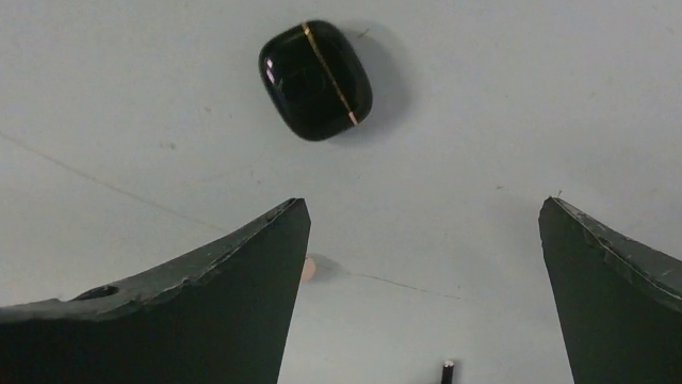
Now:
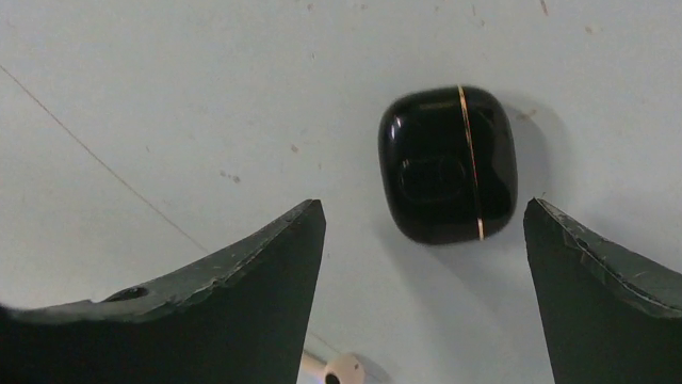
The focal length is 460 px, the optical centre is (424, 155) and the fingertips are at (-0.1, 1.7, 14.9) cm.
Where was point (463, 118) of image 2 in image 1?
[309, 41]
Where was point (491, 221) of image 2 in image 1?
[357, 110]
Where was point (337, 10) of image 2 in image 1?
[205, 1]
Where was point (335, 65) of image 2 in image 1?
[216, 40]
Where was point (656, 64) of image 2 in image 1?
out of view
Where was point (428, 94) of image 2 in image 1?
[283, 34]
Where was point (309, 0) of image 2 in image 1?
[184, 1]
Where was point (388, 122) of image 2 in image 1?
[262, 62]
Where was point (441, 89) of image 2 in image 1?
[291, 28]
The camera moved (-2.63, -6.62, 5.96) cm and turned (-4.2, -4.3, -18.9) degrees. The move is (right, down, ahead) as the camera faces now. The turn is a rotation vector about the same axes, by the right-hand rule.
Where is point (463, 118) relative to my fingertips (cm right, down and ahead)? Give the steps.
In image 1: (309, 41)
Lens distortion: small
Corrected for the turn = (309, 41) rotated by (4.2, 4.3, 18.9) degrees = (391, -19)
Parallax in y = -19 - 118 = -137 px
Pixels from centre = -19 - 155 = -174 px
Depth = (focal length * move down - pixels from centre * move ahead) / parallax = (460 * (-6.62) - (-174) * 5.96) / (-137) = (-3045.2 - (-1037.04)) / (-137) = -2008.16 / (-137) = 14.7 cm
Right of the camera = (x - centre x) * depth / focal length = (463 - 424) * 14.7 / 460 = 1.2 cm
Down from the camera = (y - centre y) * depth / focal length = (118 - 155) * 14.7 / 460 = -1.2 cm
Offset = (right, down, depth) - fingertips = (1.2, -1.2, 14.7) - (-0.1, 1.7, 14.9) = (1.3, -2.9, -0.2) cm
Between the fingers? no
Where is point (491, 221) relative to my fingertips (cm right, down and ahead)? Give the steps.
In image 1: (357, 110)
Lens distortion: small
Corrected for the turn = (357, 110) rotated by (4.2, 4.3, 18.9) degrees = (415, 63)
Parallax in y = 63 - 221 = -158 px
Pixels from centre = 63 - 155 = -92 px
Depth = (focal length * move down - pixels from centre * move ahead) / parallax = (460 * (-6.62) - (-92) * 5.96) / (-158) = (-3045.2 - (-548.32)) / (-158) = -2496.88 / (-158) = 15.8 cm
Right of the camera = (x - centre x) * depth / focal length = (491 - 424) * 15.8 / 460 = 2.3 cm
Down from the camera = (y - centre y) * depth / focal length = (221 - 155) * 15.8 / 460 = 2.3 cm
Offset = (right, down, depth) - fingertips = (2.3, 2.3, 15.8) - (-0.1, 1.7, 14.9) = (2.4, 0.6, 0.9) cm
Between the fingers? maybe
